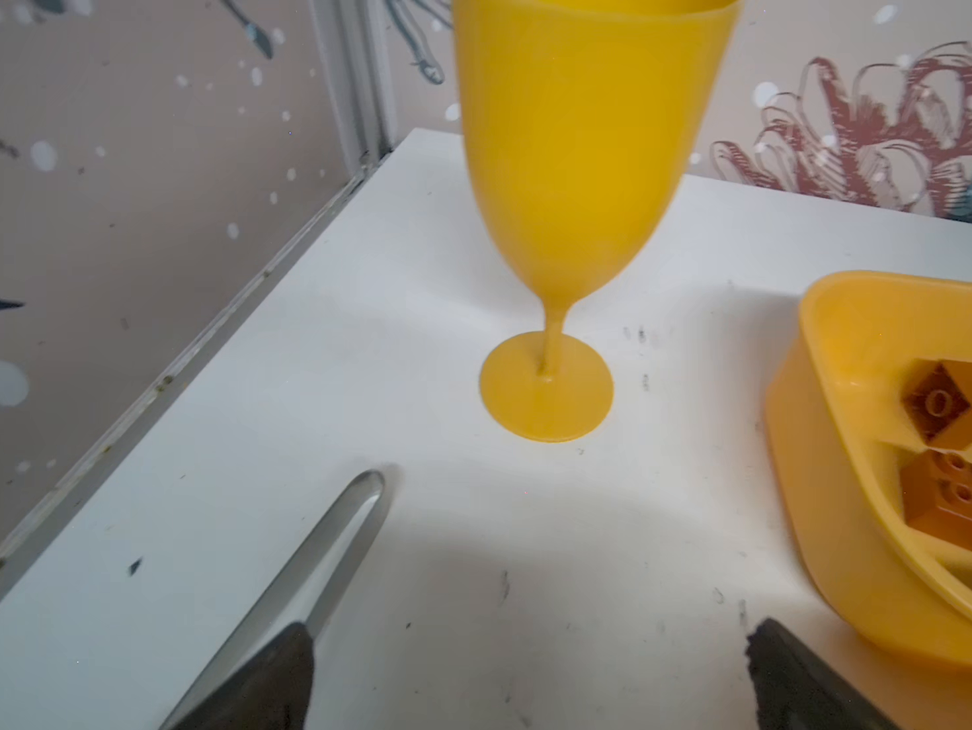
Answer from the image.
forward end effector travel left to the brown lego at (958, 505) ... 8.7 cm
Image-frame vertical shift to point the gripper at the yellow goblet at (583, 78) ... up
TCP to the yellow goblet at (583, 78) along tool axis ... 6.5 cm
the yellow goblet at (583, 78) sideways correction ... right 1.3 cm
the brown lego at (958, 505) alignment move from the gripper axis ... right 18.5 cm; down 4.1 cm
